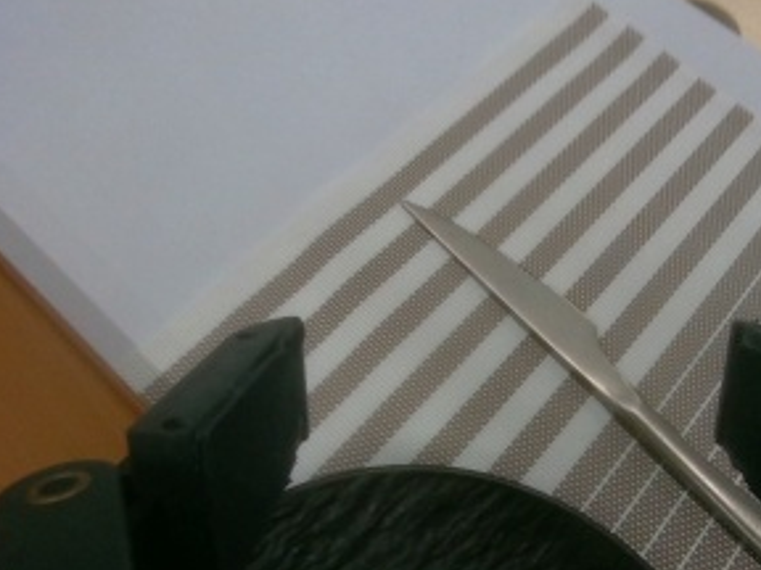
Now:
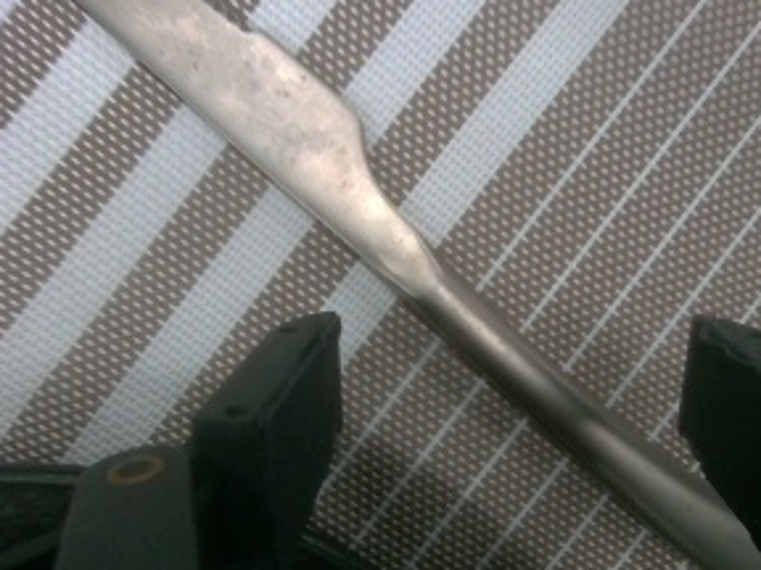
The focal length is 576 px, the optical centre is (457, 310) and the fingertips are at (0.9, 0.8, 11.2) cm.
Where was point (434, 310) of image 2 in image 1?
[631, 422]
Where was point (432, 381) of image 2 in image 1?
[631, 465]
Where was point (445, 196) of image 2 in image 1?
[637, 362]
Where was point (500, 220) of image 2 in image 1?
[668, 373]
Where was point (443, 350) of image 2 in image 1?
[637, 446]
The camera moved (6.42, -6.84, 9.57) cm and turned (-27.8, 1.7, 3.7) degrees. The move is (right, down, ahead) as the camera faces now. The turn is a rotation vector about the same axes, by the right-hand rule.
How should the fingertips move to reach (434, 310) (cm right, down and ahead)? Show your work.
Same point in image 1: (631, 422)
Lens distortion: small
Without the rotation = (631, 422) rotated by (27.8, -1.7, -3.7) degrees = (615, 125)
Disparity in y = 125 - 310 = -185 px
Pixels from centre = 125 - 310 = -185 px
Depth = (focal length * move down - pixels from centre * move ahead) / disparity = (576 * (-6.84) - (-185) * 9.57) / (-185) = (-3939.84 - (-1770.45)) / (-185) = -2169.39 / (-185) = 11.7 cm
Right of the camera = (x - centre x) * depth / focal length = (434 - 457) * 11.7 / 576 = -0.5 cm
Down from the camera = (y - centre y) * depth / focal length = (310 - 310) * 11.7 / 576 = 0.0 cm
From the fingertips = (right, down, depth) - fingertips = (-0.5, 0.0, 11.7) - (0.9, 0.8, 11.2) = (-1.4, -0.8, 0.5) cm
Would closing now pinch that exact spot? maybe
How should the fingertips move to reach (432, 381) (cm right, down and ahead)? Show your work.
Same point in image 1: (631, 465)
Lens distortion: small
Without the rotation = (631, 465) rotated by (27.8, -1.7, -3.7) degrees = (612, 169)
Disparity in y = 169 - 381 = -212 px
Pixels from centre = 169 - 310 = -141 px
Depth = (focal length * move down - pixels from centre * move ahead) / disparity = (576 * (-6.84) - (-141) * 9.57) / (-212) = (-3939.84 - (-1349.37)) / (-212) = -2590.47 / (-212) = 12.2 cm
Right of the camera = (x - centre x) * depth / focal length = (432 - 457) * 12.2 / 576 = -0.5 cm
Down from the camera = (y - centre y) * depth / focal length = (381 - 310) * 12.2 / 576 = 1.5 cm
From the fingertips = (right, down, depth) - fingertips = (-0.5, 1.5, 12.2) - (0.9, 0.8, 11.2) = (-1.4, 0.7, 1.0) cm
Would closing now pinch that exact spot? maybe
